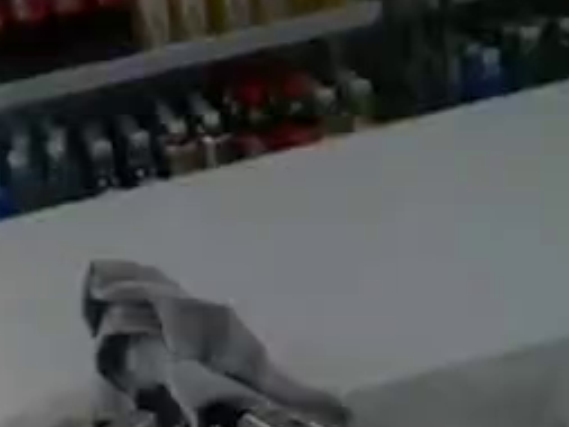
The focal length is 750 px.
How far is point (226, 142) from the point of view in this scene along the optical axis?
138.3 centimetres

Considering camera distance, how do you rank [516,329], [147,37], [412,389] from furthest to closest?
[147,37] → [516,329] → [412,389]

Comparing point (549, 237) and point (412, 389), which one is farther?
point (549, 237)

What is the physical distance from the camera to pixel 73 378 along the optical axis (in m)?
0.368

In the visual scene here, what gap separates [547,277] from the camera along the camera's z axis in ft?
1.363

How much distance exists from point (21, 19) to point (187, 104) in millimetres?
402

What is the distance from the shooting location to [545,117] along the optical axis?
60.9 centimetres

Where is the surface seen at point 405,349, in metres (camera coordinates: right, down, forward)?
(0.056, 0.065, 0.370)

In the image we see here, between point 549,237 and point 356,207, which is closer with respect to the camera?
point 549,237

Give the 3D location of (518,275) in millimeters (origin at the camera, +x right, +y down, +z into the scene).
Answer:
(119, 33, 417)

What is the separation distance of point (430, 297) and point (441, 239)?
0.061 meters

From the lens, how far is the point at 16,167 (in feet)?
4.167

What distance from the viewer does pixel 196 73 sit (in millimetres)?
1539

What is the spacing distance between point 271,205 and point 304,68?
1.103 metres

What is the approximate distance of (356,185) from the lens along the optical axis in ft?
1.756

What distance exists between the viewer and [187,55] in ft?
4.248

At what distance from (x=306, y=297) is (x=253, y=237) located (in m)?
0.080

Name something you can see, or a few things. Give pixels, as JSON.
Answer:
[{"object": "cloth", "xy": [167, 335]}]
